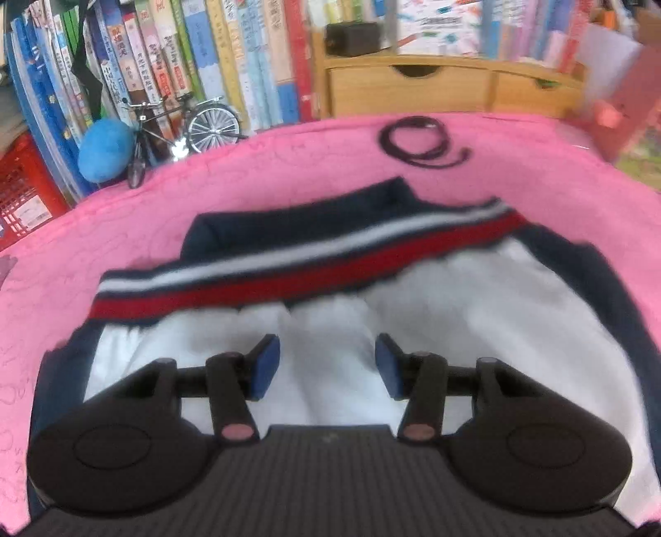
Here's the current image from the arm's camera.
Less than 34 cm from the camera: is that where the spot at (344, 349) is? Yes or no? Yes.
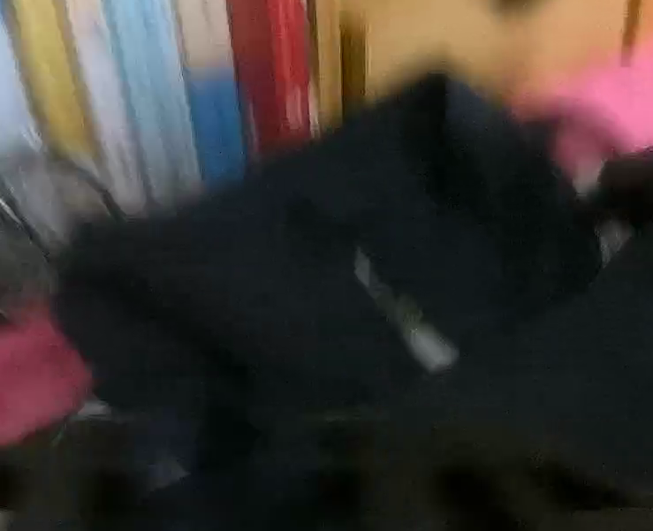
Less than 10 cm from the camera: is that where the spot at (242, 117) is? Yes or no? No.
